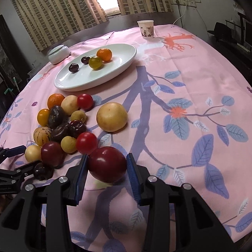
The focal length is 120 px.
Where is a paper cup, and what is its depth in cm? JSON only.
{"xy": [146, 29], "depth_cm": 35.2}
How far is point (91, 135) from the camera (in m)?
0.160
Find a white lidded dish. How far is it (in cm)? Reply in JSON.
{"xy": [58, 54], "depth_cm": 54.1}
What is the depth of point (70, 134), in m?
0.183
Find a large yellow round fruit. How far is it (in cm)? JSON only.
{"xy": [111, 117], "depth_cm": 16.2}
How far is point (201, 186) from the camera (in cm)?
8.8
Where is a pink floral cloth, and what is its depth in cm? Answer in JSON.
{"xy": [187, 81], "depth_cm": 18.3}
